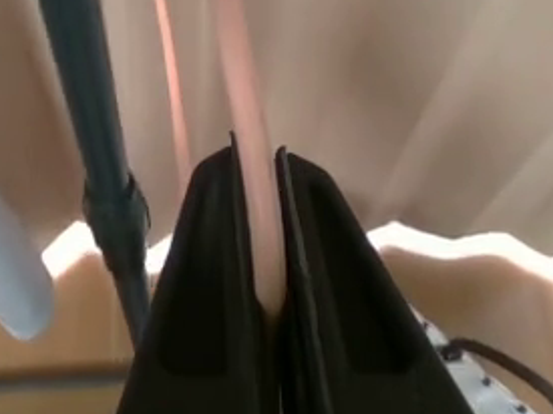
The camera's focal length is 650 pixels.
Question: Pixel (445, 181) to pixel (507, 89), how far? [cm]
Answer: approx 24.4cm

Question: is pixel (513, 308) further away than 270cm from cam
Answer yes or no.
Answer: no

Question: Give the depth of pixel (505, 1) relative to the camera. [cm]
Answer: 62.0cm or so.

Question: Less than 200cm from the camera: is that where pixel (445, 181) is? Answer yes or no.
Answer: yes

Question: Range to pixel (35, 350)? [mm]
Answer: Depth: 1065mm.

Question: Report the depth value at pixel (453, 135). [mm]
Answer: Roughly 856mm.

